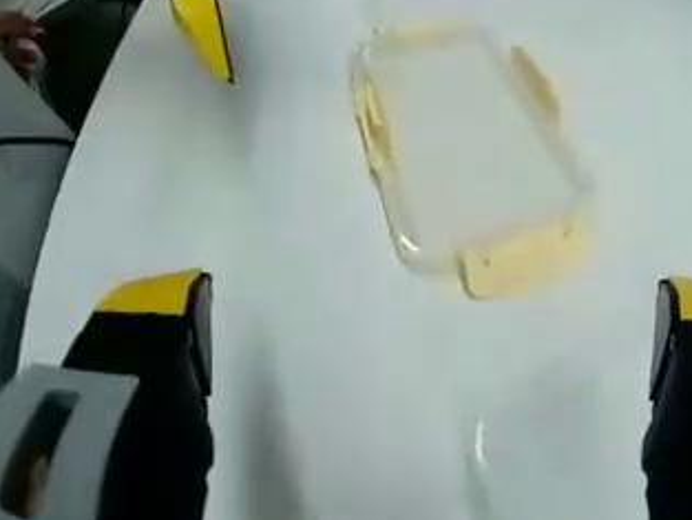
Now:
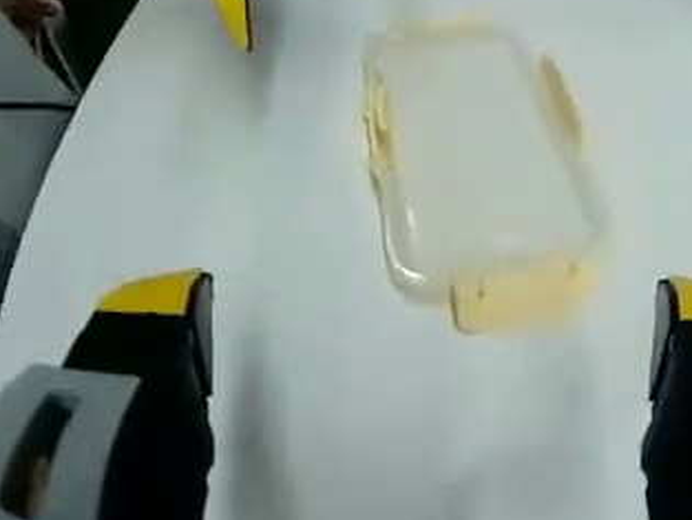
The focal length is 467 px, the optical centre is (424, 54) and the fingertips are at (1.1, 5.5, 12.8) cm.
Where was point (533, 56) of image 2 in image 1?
[505, 50]
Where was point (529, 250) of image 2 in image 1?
[524, 218]
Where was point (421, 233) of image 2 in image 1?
[422, 213]
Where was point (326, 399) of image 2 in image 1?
[333, 389]
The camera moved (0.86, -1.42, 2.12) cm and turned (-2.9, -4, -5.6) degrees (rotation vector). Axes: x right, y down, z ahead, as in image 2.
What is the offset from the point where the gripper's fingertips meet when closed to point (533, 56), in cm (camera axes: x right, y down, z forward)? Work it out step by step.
In image 1: (505, 50)
Lens distortion: small
With the camera's turn undone = (505, 50) rotated by (2.9, 4, 5.6) degrees = (540, 36)
Parallax in y = 36 - 56 = -20 px
Pixels from centre = 36 - 54 = -18 px
Depth = (focal length · move down - pixels from centre · move ahead) / parallax = (467 · (-1.42) - (-18) · 2.12) / (-20) = (-663.14 - (-38.16)) / (-20) = -624.98 / (-20) = 31.2 cm
Right of the camera ≈ 7.5 cm
Down from the camera ≈ 0.1 cm
From the fingertips = (right, down, depth) - fingertips = (7.5, 0.1, 31.2) - (1.1, 5.5, 12.8) = (6.4, -5.4, 18.4) cm
Between the fingers? no
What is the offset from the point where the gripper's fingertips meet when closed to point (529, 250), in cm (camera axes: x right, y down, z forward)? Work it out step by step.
In image 1: (524, 218)
Lens distortion: too large to triangulate
Depth by eye ≈ 19.7 cm
Right of the camera ≈ 4.8 cm
Down from the camera ≈ 9.0 cm
From the fingertips = (right, down, depth) - fingertips = (4.8, 9.0, 19.7) - (1.1, 5.5, 12.8) = (3.7, 3.5, 6.9) cm
Between the fingers? no
